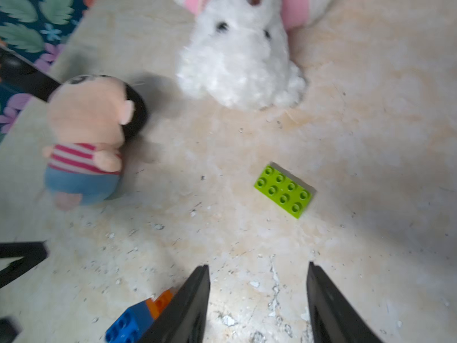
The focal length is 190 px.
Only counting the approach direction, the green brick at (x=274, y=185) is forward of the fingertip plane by 12.8 cm.
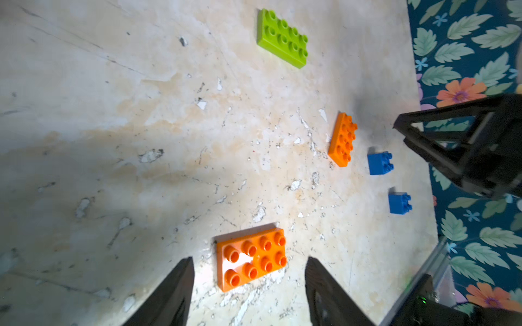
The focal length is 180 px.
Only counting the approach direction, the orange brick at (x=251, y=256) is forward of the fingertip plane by 3.4 cm.
